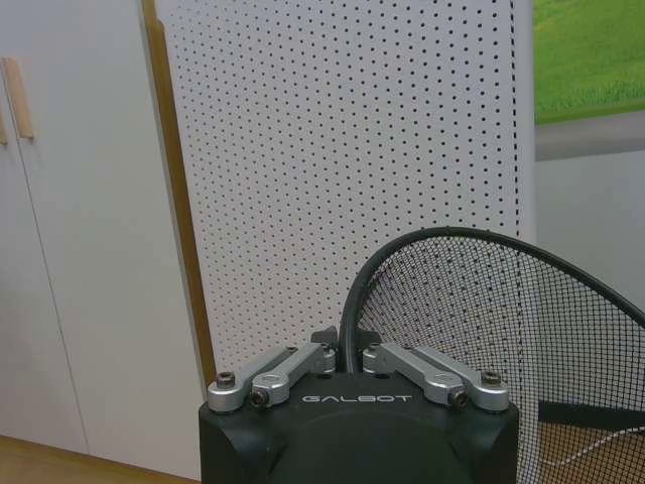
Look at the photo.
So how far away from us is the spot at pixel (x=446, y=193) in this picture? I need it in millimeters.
540 millimeters
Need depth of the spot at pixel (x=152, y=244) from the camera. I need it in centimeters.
79.9 centimeters
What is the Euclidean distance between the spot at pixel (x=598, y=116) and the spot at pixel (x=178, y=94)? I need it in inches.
35.3 inches
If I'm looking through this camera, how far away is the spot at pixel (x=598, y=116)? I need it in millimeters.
894 millimeters
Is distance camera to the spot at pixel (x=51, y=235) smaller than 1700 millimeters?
yes
